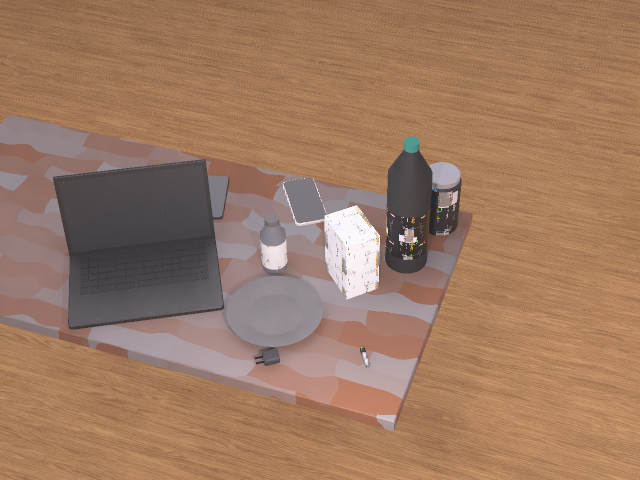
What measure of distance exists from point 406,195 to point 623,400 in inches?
52.01

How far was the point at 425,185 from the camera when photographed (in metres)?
2.006

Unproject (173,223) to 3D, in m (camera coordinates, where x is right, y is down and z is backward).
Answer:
(-0.310, -0.035, -2.194)

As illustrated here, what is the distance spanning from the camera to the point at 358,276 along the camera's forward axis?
207.4 centimetres

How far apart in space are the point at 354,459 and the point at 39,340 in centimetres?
106.2

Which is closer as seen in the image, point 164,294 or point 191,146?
point 164,294

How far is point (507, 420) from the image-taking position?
9.650 ft

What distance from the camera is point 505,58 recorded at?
4.292 meters

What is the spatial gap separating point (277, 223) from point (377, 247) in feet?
0.686

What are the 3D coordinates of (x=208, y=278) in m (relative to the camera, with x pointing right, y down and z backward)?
(-0.230, 0.079, -2.140)

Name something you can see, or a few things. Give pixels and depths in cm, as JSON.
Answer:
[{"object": "charger", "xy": [269, 357], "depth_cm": 197.1}, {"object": "bottle", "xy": [273, 245], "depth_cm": 210.4}]

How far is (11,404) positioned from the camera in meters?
3.020

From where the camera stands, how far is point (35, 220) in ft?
7.552

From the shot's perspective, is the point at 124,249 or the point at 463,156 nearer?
the point at 124,249

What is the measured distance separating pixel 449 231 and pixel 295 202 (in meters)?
0.351

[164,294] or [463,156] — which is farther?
[463,156]

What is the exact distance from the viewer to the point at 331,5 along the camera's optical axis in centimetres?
463.3

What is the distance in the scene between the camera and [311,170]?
12.405 ft
